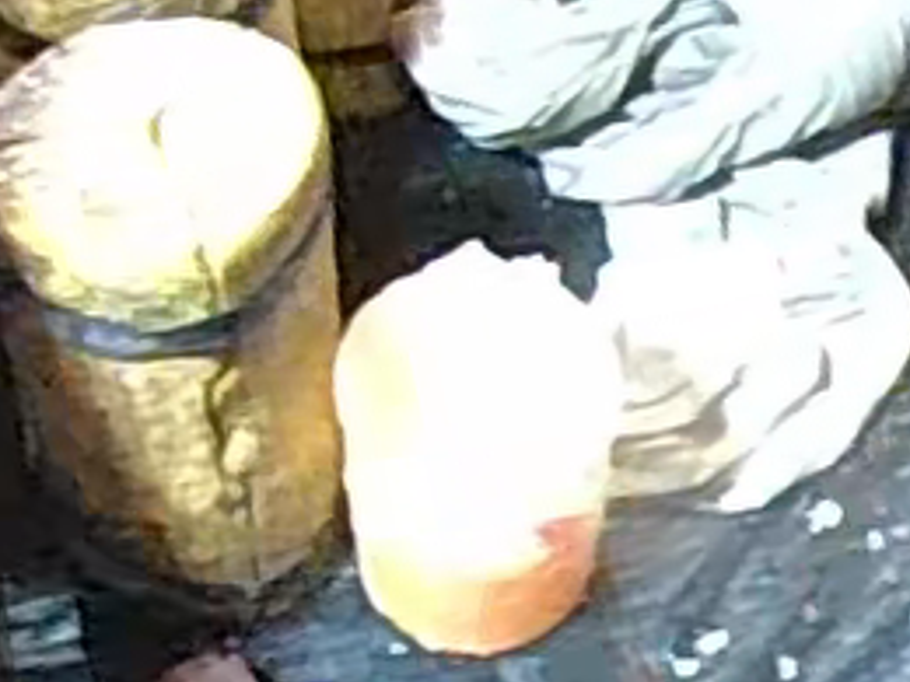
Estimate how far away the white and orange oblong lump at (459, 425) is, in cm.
56.7
